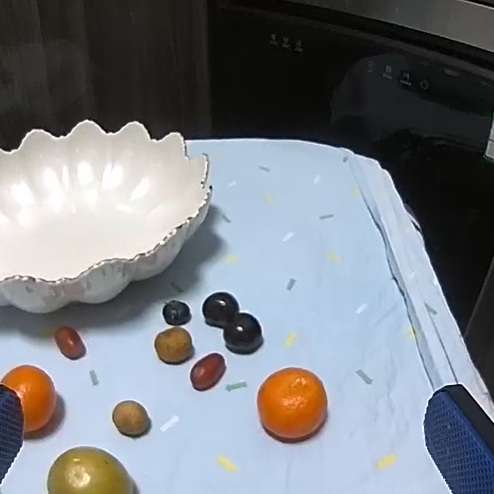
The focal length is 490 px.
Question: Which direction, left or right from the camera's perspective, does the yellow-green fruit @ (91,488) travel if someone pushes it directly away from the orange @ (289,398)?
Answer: left

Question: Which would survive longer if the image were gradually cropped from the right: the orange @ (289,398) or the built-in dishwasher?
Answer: the orange

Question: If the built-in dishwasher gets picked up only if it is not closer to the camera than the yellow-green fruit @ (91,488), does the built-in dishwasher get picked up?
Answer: yes

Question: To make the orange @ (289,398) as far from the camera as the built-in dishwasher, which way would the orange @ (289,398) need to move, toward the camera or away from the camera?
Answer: away from the camera

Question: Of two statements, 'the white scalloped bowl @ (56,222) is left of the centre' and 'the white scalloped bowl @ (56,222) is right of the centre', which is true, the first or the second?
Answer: the first

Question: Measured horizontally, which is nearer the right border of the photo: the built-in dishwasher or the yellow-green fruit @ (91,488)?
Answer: the built-in dishwasher

